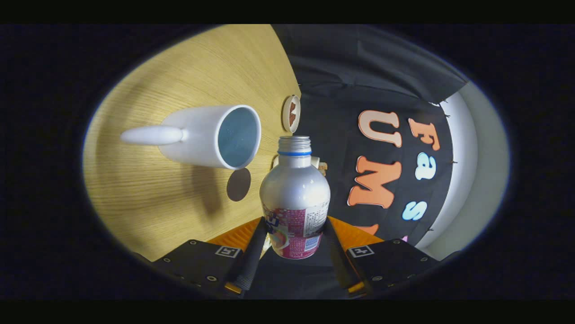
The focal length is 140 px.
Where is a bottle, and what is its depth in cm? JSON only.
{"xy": [294, 193], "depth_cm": 10.5}
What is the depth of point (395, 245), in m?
0.06
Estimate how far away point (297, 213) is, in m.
0.11
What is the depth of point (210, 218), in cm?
21.0
